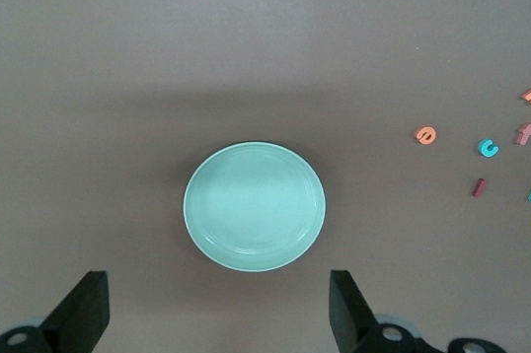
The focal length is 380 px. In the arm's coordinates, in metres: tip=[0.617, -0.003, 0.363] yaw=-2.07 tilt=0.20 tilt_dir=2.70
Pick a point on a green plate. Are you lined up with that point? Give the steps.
Green plate: at (255, 204)
Going straight down, the gripper lands at: (232, 104)
Gap right in the image ≈ 0.029 m
Gap up in the image ≈ -0.145 m
Image right, in the arm's axes = (cos(yaw), sin(yaw)) = (cos(-2.07), sin(-2.07)) = (-0.479, -0.878)
Image up, in the arm's axes = (-sin(yaw), cos(yaw)) = (0.878, -0.479)
Move = gap right · image right + gap up · image up = 0.029 · (-0.479, -0.878) + (-0.145) · (0.878, -0.479) = (-0.141, 0.044) m
Target = tip + move = (0.617, -0.003) + (-0.141, 0.044) = (0.476, 0.041) m
Length of the move = √((-0.141)² + 0.044²) = 0.148 m
Lined up (within 0.02 m)? 0.148 ≥ 0.02, so no
